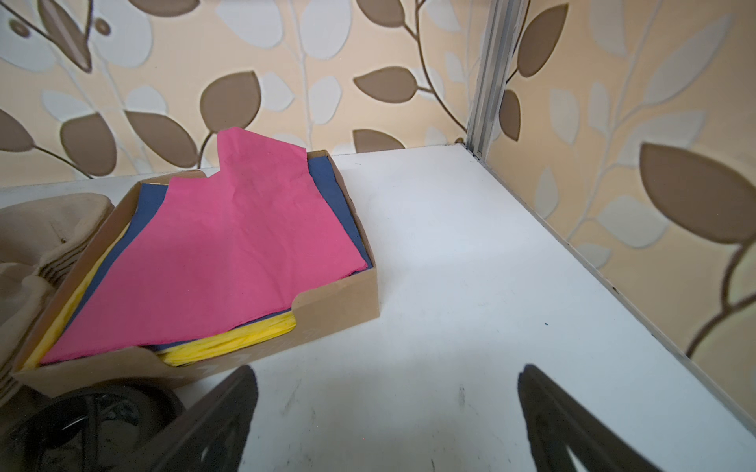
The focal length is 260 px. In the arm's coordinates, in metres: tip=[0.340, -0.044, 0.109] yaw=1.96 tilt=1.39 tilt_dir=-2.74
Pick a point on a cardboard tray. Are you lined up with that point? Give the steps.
Cardboard tray: pixel (339, 305)
Where the gripper would land if lowered vertically: (388, 470)
Gap right in the image ≈ -0.035 m
Gap up in the image ≈ 0.080 m
Image right, in the arm's axes = (cos(yaw), sin(yaw)) = (cos(1.96), sin(1.96)) = (-0.379, 0.925)
Image up, in the arm's axes = (-sin(yaw), cos(yaw)) = (-0.925, -0.379)
Move = gap right × image right + gap up × image up = -0.035 × (-0.379, 0.925) + 0.080 × (-0.925, -0.379) = (-0.061, -0.063) m
Goal = tip + move = (0.340, -0.044) + (-0.061, -0.063) = (0.279, -0.107) m
Length of the move = √((-0.061)² + (-0.063)²) = 0.088 m
Lined up (within 0.02 m)? 0.088 ≥ 0.02, so no
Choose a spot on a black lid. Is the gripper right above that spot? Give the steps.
Black lid: pixel (89, 424)
Where the gripper would land if lowered vertically: (388, 470)
Gap right in the image ≈ -0.151 m
Gap up in the image ≈ 0.004 m
Image right, in the arm's axes = (cos(yaw), sin(yaw)) = (cos(1.96), sin(1.96)) = (-0.379, 0.925)
Image up, in the arm's axes = (-sin(yaw), cos(yaw)) = (-0.925, -0.379)
Move = gap right × image right + gap up × image up = -0.151 × (-0.379, 0.925) + 0.004 × (-0.925, -0.379) = (0.054, -0.141) m
Goal = tip + move = (0.340, -0.044) + (0.054, -0.141) = (0.394, -0.185) m
Length of the move = √(0.054² + (-0.141)²) = 0.151 m
Lined up (within 0.02 m)? 0.151 ≥ 0.02, so no
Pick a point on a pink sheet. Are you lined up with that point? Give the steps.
Pink sheet: pixel (229, 254)
Where the gripper would land if lowered vertically: (388, 470)
Gap right in the image ≈ -0.123 m
Gap up in the image ≈ 0.108 m
Image right, in the arm's axes = (cos(yaw), sin(yaw)) = (cos(1.96), sin(1.96)) = (-0.379, 0.925)
Image up, in the arm's axes = (-sin(yaw), cos(yaw)) = (-0.925, -0.379)
Move = gap right × image right + gap up × image up = -0.123 × (-0.379, 0.925) + 0.108 × (-0.925, -0.379) = (-0.053, -0.155) m
Goal = tip + move = (0.340, -0.044) + (-0.053, -0.155) = (0.287, -0.199) m
Length of the move = √((-0.053)² + (-0.155)²) = 0.164 m
Lined up (within 0.02 m)? 0.164 ≥ 0.02, so no
